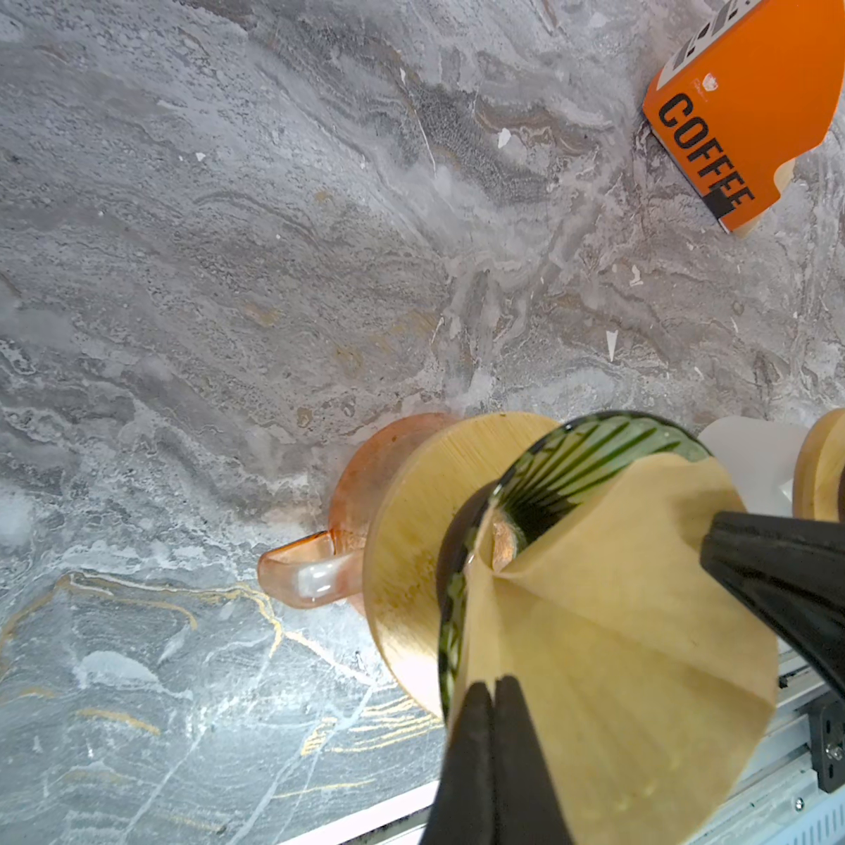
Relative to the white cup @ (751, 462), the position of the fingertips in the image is lower.
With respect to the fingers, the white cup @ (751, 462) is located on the right.
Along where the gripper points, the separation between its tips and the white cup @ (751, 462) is 7.4in.
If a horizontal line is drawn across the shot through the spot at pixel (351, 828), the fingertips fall above it.
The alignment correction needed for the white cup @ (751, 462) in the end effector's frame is 6.3in to the right and 2.2in down.
